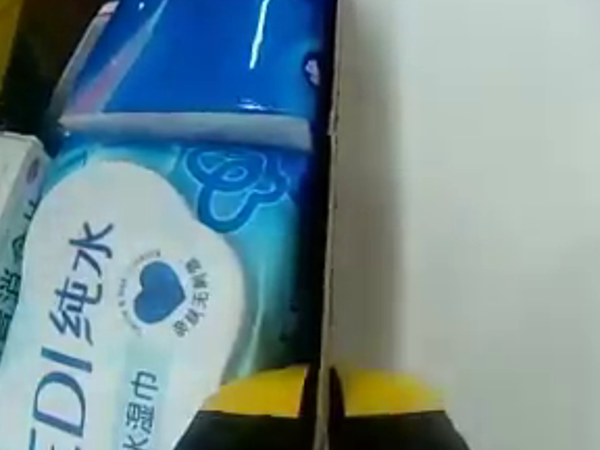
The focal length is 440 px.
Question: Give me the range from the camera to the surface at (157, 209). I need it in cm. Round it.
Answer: about 12 centimeters

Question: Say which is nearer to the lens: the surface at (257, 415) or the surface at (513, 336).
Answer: the surface at (257, 415)

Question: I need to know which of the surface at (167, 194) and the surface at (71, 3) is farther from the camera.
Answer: the surface at (71, 3)

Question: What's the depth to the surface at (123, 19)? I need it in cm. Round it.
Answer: about 15 centimeters

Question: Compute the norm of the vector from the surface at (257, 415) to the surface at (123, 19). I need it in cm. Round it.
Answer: about 15 centimeters

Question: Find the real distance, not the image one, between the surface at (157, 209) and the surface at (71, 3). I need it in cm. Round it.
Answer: about 15 centimeters

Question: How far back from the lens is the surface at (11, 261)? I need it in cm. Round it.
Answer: about 12 centimeters

